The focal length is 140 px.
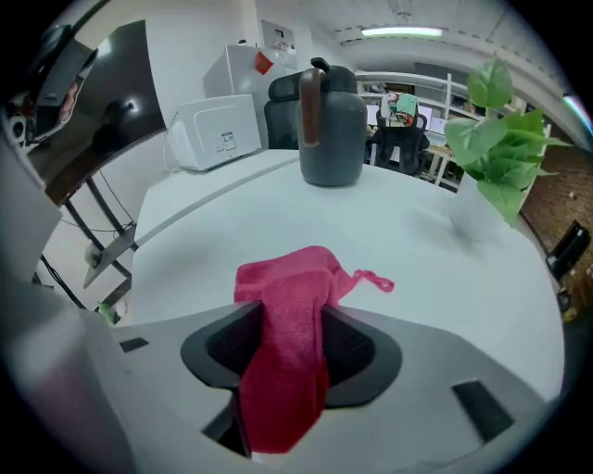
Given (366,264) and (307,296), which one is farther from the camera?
(366,264)

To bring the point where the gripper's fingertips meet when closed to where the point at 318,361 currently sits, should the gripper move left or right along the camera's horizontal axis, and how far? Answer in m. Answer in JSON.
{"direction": "right", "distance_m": 0.025}

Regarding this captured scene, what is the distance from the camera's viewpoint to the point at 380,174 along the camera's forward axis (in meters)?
0.307

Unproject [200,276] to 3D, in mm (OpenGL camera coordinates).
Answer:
(-108, -48, -145)

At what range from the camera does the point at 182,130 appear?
0.336m

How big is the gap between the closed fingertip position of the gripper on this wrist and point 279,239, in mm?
86

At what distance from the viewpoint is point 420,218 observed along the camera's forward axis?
0.576ft

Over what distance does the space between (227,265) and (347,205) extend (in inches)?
7.70

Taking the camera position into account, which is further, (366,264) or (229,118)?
(229,118)

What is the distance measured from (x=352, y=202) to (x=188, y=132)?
0.538 metres

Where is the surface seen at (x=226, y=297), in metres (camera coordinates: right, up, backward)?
(-0.065, -0.061, -0.124)

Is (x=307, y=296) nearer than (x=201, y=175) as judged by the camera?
Yes

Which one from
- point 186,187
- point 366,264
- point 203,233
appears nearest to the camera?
point 366,264

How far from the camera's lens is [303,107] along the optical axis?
0.143 meters

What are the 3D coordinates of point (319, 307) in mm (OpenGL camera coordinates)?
(18, -49, -88)

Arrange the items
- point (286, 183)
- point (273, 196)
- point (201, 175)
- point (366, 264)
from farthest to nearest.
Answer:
point (201, 175)
point (286, 183)
point (273, 196)
point (366, 264)

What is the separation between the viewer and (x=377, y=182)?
10.74 inches

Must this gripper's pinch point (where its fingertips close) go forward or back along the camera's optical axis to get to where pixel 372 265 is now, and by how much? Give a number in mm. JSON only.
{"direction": "forward", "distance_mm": 27}

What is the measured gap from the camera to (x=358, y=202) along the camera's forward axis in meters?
0.222

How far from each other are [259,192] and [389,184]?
28.6 cm

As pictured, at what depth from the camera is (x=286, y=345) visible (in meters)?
0.081

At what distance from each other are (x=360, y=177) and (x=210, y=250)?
0.337 meters

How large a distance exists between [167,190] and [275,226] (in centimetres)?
51.3

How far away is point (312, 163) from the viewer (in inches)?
9.48

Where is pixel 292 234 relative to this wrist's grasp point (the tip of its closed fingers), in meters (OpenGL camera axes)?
(0.007, 0.054, -0.074)

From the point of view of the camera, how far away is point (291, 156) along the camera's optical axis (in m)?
0.446

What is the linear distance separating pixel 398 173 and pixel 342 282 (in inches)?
14.76
